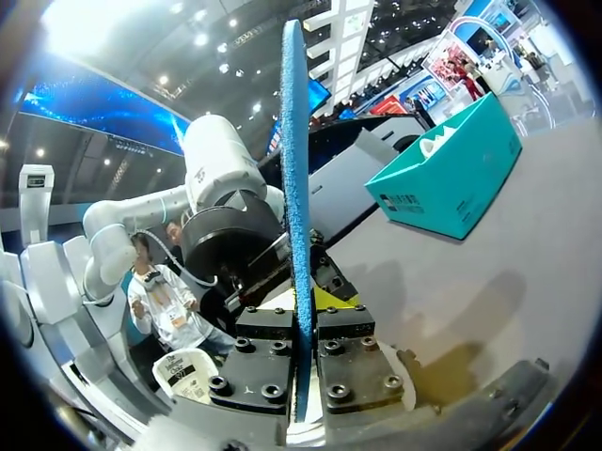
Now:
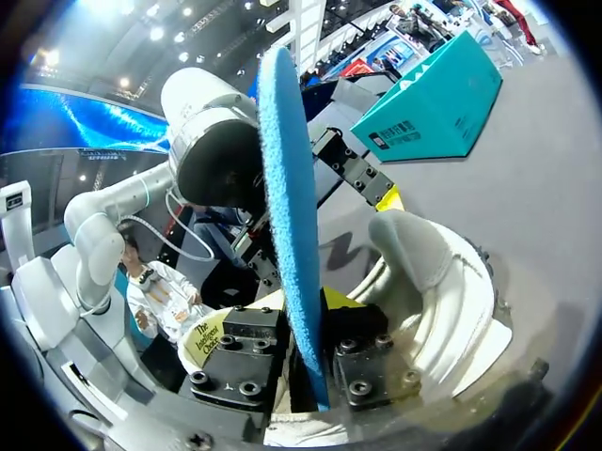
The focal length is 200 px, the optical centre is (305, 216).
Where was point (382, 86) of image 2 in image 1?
[409, 129]
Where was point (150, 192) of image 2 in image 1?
[168, 210]
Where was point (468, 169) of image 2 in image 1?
[462, 254]
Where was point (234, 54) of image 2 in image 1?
[273, 73]
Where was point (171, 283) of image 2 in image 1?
[174, 289]
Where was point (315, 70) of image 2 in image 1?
[349, 102]
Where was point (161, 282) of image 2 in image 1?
[165, 286]
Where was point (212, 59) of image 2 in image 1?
[251, 75]
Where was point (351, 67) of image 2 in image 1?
[383, 103]
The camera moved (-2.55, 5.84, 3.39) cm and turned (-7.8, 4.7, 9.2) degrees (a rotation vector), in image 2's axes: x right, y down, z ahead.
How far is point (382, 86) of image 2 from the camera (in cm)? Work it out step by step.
Same point in image 1: (409, 129)
Lens distortion: too large to triangulate
Depth: about 228.5 cm
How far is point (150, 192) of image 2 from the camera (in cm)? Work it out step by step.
Same point in image 1: (168, 210)
Lens distortion: too large to triangulate
Depth: about 44.8 cm
